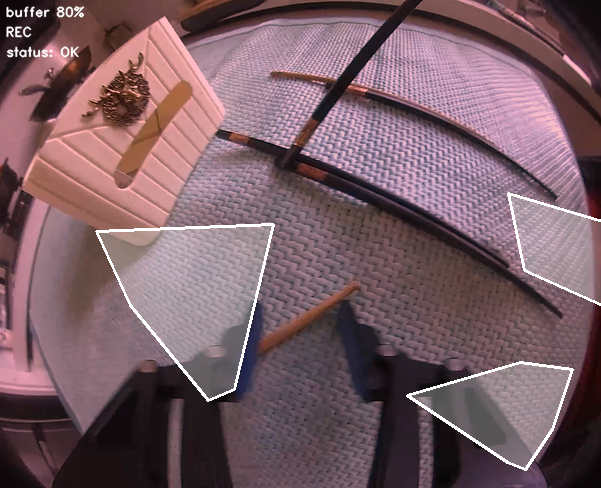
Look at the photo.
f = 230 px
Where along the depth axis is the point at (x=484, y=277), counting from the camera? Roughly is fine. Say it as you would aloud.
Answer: Eleven centimetres.
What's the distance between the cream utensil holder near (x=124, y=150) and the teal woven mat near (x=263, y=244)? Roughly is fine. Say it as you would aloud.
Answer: Twelve centimetres.
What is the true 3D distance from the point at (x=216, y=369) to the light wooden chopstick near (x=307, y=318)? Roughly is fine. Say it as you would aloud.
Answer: Seven centimetres.
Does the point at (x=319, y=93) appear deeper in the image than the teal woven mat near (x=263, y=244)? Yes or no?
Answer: Yes.
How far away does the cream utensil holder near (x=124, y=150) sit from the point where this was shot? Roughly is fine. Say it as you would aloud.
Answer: Eleven centimetres.
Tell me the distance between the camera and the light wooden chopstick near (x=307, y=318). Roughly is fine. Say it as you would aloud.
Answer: Thirteen centimetres.
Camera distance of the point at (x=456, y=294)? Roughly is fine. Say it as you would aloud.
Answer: Eleven centimetres.
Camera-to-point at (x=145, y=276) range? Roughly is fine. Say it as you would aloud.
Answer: Seventeen centimetres.
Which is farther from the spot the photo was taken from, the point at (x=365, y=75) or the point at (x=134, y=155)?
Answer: The point at (x=365, y=75).
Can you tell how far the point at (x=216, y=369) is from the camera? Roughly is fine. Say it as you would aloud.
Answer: Seven centimetres.
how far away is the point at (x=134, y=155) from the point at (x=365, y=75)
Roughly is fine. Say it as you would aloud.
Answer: Twenty-two centimetres.
